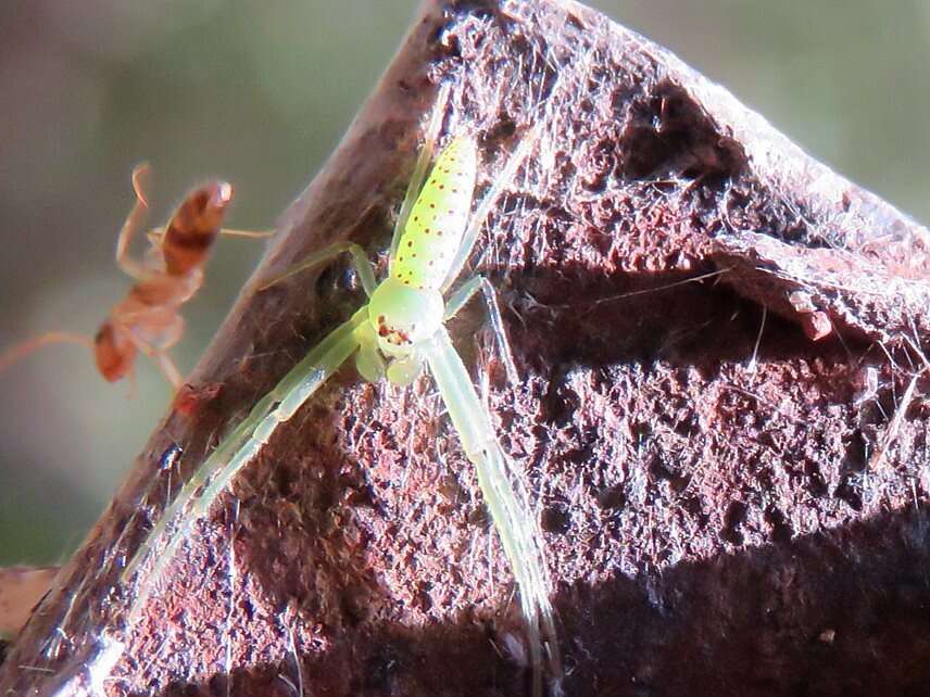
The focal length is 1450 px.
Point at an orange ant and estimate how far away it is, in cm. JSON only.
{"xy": [149, 286], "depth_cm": 4.2}
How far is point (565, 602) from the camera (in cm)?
3.0
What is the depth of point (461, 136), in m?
0.03
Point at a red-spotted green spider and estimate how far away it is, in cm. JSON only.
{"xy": [409, 350], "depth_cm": 3.1}
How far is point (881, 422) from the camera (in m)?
0.03
